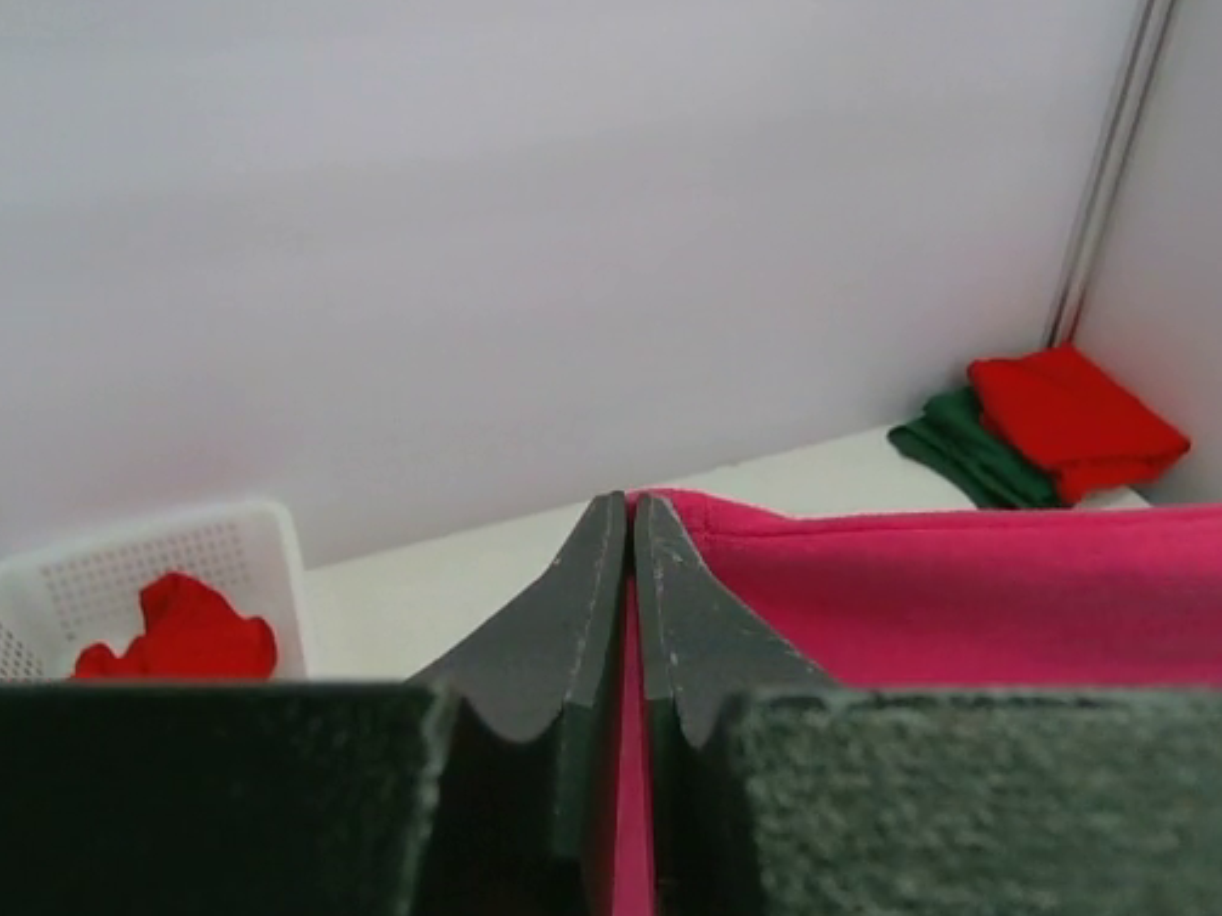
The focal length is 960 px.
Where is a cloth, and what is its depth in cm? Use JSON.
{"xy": [1053, 404], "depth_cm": 109.6}
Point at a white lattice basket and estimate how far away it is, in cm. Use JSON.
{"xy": [37, 606], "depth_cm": 83.0}
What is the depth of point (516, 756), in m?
0.043
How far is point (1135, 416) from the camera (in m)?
1.094
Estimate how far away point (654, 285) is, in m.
0.930
